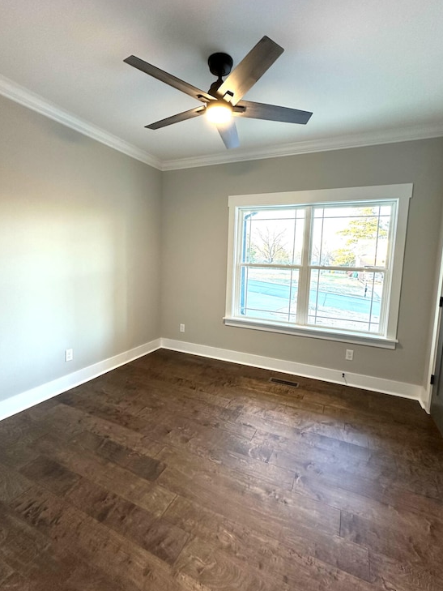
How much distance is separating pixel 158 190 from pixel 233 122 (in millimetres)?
2218

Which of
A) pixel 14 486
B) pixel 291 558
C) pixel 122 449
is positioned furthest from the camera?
pixel 122 449

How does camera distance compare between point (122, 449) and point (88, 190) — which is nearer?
point (122, 449)

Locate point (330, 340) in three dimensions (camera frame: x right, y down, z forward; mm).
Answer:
(1266, 507, 3156)

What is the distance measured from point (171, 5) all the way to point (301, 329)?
2971 mm

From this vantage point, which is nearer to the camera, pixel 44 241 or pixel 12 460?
pixel 12 460

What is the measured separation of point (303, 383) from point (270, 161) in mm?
2641

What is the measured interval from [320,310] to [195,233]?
6.32ft

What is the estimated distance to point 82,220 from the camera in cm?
286

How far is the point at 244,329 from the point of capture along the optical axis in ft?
11.9

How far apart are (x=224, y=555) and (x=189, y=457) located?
2.22ft

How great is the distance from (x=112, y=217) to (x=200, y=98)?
1957 mm

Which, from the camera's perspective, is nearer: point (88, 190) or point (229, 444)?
point (229, 444)

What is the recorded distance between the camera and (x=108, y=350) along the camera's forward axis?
3.35 metres

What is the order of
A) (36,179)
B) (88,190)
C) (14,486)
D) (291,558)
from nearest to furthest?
(291,558)
(14,486)
(36,179)
(88,190)

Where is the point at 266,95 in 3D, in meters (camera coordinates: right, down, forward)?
(0.36, -1.60, 2.11)

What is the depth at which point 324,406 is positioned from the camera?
2.70 metres

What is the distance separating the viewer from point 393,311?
9.42ft

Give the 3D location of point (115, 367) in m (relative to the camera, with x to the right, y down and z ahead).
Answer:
(-1.31, 0.89, 3.42)

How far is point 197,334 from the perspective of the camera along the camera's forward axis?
3939 mm

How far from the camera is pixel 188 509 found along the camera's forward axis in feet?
5.22

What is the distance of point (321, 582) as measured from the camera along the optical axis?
4.11 ft

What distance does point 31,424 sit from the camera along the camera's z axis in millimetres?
2299
